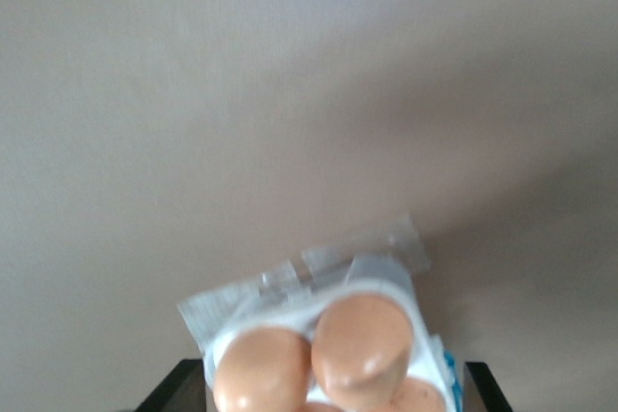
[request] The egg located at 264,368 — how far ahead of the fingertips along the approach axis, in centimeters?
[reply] 2.2
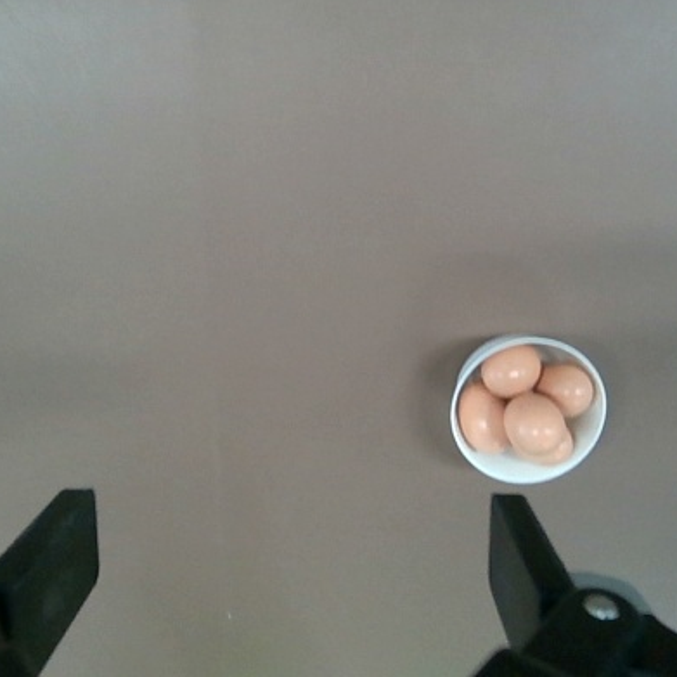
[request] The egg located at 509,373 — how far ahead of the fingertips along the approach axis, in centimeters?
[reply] 32.8
